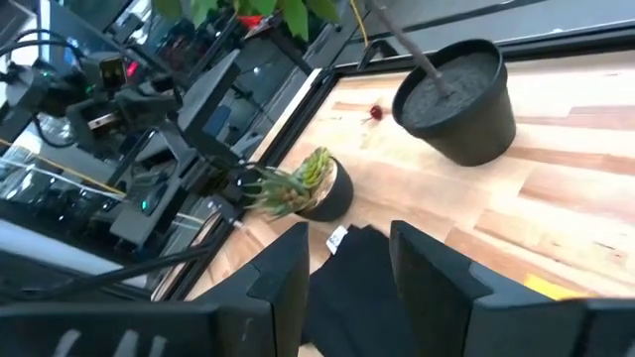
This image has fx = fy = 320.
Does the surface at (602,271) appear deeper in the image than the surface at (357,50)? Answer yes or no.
no
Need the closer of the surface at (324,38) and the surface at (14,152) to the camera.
Looking at the surface at (324,38) and the surface at (14,152), the camera sits closer to the surface at (14,152).
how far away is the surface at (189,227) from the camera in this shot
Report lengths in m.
In this image, the depth of the surface at (189,227) is roughly 2.60 m.
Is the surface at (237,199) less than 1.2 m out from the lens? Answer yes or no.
yes
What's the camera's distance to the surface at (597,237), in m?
The distance from the camera to the surface at (597,237) is 0.25 m.
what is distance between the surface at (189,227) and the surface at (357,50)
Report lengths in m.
The segment joining the surface at (189,227) and the surface at (357,50) has a length of 2.25 m.
